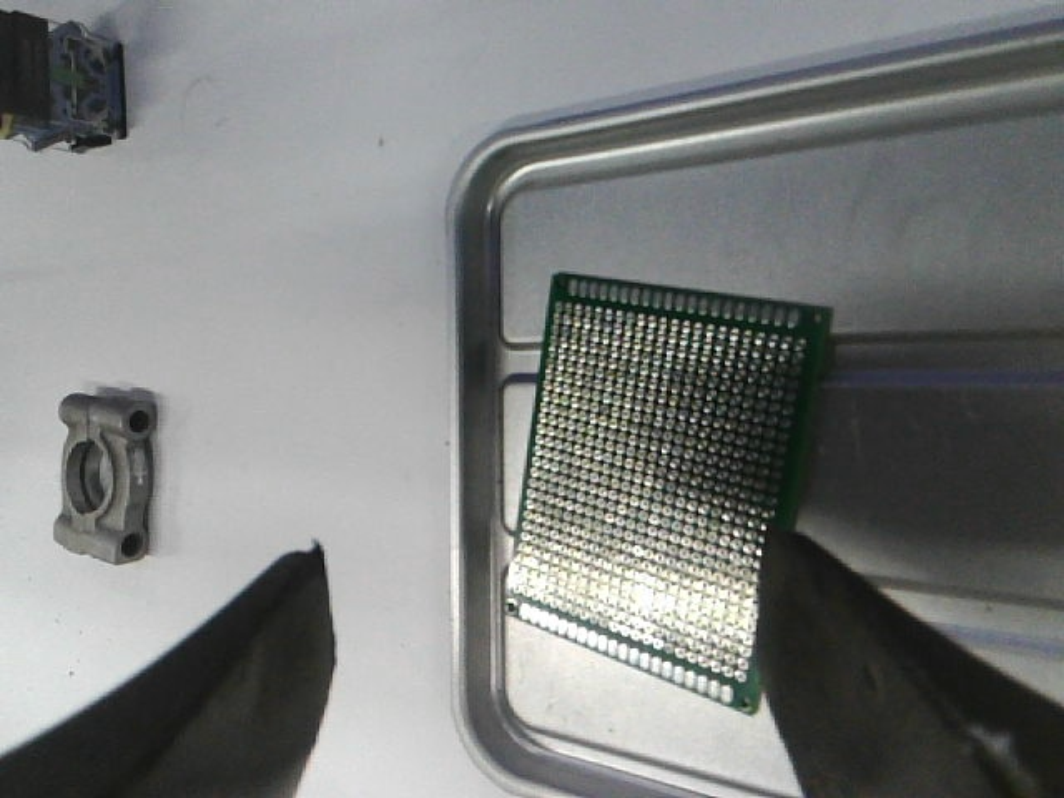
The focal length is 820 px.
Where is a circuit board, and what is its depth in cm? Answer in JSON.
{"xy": [674, 394], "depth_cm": 16.8}
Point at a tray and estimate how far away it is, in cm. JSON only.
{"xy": [885, 190], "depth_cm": 14.7}
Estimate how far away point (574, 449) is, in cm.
18.1
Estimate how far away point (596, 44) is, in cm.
18.0
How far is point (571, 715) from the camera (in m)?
0.184
